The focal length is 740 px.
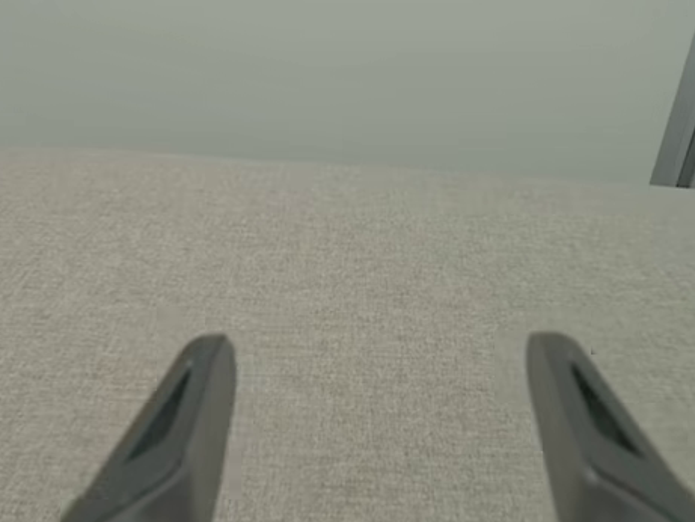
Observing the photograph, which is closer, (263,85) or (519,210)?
(519,210)

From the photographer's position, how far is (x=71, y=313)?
0.985 feet

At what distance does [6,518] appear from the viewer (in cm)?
21.6

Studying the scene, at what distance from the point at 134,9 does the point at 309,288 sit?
1.233 feet

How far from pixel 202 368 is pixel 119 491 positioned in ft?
0.074

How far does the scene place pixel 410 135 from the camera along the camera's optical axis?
64.1 centimetres

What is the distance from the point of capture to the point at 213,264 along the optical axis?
1.095ft

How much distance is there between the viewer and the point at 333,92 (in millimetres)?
622

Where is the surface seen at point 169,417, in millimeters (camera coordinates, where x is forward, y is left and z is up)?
(92, 21, -19)

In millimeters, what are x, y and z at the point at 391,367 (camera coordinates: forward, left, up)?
(272, -16, -39)

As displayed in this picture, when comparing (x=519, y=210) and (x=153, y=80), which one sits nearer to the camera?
(x=519, y=210)

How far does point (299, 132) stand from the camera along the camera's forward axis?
64.5 centimetres

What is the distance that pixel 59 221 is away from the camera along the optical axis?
37.4 cm

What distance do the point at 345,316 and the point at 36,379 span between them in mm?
113

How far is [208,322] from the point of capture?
0.965ft

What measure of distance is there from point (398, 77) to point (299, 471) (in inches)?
17.35

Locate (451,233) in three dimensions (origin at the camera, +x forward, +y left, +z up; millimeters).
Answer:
(367, -51, 13)

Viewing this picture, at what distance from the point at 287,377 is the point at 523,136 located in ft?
1.418

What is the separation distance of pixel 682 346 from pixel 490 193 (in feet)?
0.510

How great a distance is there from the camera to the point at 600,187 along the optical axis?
0.431 m
